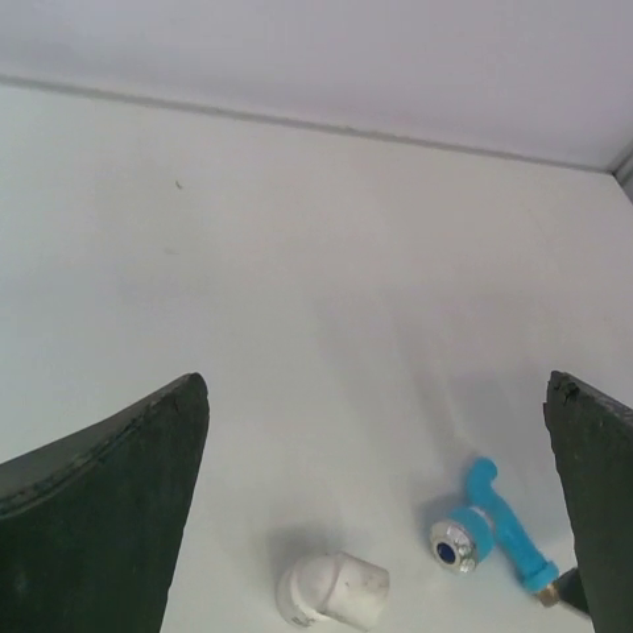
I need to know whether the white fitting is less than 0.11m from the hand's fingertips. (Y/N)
N
